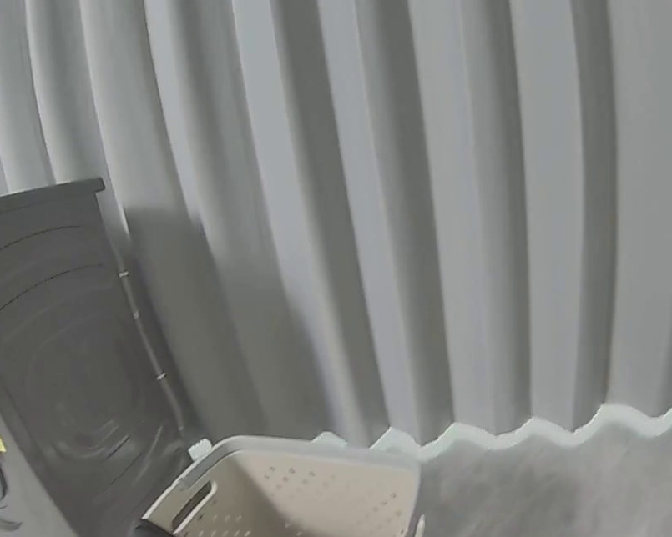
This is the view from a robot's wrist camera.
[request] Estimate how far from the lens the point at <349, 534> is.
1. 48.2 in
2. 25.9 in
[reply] 2
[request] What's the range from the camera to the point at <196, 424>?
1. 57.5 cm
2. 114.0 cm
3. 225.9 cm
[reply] 2
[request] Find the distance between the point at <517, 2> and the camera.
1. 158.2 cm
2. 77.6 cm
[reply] 2
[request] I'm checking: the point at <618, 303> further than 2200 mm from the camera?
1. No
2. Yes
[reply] 1
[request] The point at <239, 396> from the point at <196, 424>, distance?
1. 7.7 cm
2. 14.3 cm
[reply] 2
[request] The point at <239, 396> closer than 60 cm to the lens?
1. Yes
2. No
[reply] 2
